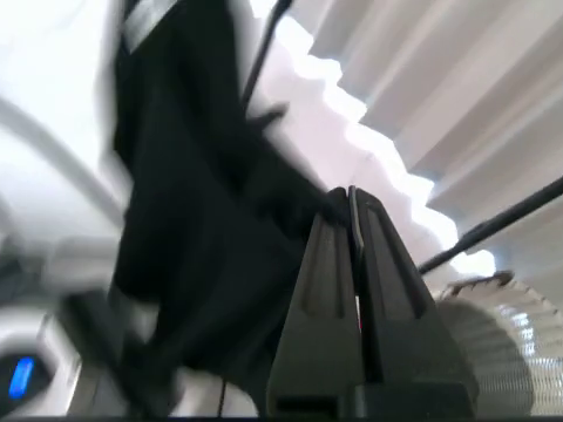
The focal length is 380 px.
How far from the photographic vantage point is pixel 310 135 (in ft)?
4.590

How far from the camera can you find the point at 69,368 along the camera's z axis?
1.395 feet

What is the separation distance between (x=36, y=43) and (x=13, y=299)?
3.475 feet

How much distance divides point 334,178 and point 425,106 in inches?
16.66

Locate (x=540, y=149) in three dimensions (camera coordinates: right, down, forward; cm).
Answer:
(77.3, -18.5, 106.3)

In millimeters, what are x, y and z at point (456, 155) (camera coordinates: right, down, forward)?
(625, -199, 1301)

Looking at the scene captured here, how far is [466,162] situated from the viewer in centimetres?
127.6

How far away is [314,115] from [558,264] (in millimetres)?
976

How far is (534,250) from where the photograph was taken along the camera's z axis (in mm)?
1178

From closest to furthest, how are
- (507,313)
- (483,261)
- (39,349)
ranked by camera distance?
1. (39,349)
2. (507,313)
3. (483,261)

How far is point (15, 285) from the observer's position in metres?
0.455

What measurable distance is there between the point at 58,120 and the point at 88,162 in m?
0.159

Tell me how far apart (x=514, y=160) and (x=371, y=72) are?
0.624 meters

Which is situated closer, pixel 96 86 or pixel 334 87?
pixel 96 86

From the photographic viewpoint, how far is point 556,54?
95.2 cm

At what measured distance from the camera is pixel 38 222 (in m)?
0.968

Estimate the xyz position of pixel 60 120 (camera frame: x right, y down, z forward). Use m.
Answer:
(-0.618, -0.256, 1.113)

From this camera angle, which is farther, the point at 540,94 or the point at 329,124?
the point at 329,124

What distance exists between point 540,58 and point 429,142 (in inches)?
17.43

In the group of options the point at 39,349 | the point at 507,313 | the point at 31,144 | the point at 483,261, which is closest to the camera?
the point at 39,349

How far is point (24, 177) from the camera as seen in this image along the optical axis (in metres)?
1.006

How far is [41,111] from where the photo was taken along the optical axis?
1.107 meters

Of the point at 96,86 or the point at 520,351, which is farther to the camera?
the point at 96,86
